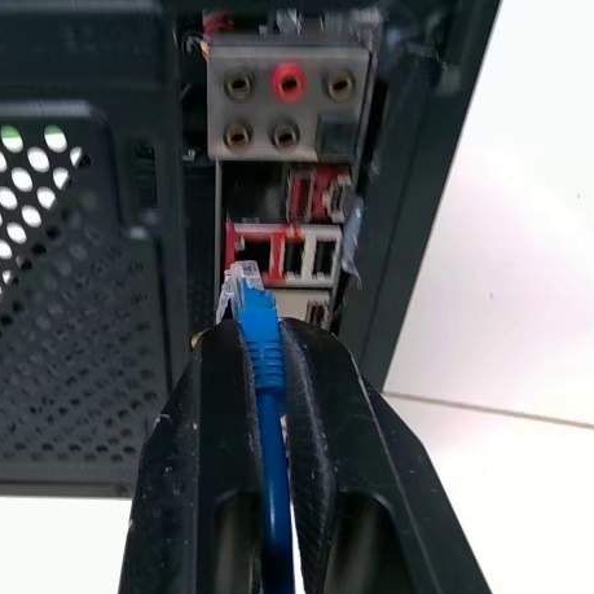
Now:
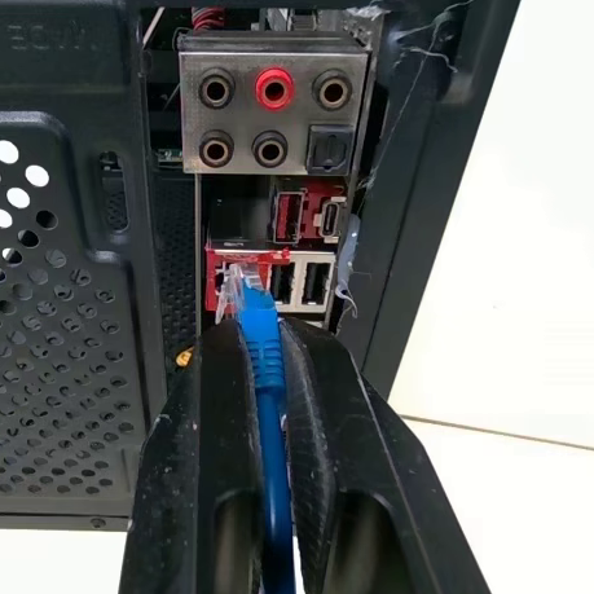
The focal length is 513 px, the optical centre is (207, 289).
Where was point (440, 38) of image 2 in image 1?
[432, 41]
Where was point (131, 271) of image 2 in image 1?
[160, 247]
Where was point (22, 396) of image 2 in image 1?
[56, 366]
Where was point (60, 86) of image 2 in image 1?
[104, 81]
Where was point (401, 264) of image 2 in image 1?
[401, 240]
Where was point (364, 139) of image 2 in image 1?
[366, 127]
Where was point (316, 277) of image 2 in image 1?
[324, 253]
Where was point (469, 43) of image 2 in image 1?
[455, 44]
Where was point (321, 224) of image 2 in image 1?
[329, 204]
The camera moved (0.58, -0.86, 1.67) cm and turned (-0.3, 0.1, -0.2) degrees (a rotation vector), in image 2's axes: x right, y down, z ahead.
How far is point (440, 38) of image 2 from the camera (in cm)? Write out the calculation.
Match in image 1: (432, 41)
Lens distortion: small
Corrected for the turn = (432, 41) rotated by (0.3, -0.1, 0.2) degrees = (432, 39)
Disparity in x = 432 - 440 = -8 px, too small to triangulate
Estimated depth: about 10.2 cm
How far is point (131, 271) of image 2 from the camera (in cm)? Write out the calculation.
Match in image 1: (160, 247)
Lens distortion: small
Corrected for the turn = (160, 247) rotated by (0.3, -0.1, 0.2) degrees = (159, 244)
Disparity in x = 159 - 131 = 28 px
Pixels from centre = 159 - 207 = -48 px
Depth = (focal length * move right - pixels from centre * move ahead) / disparity = (513 * 0.58 - (-48) * 1.67) / 28 = (297.54 - (-80.16)) / 28 = 377.7 / 28 = 13.5 cm
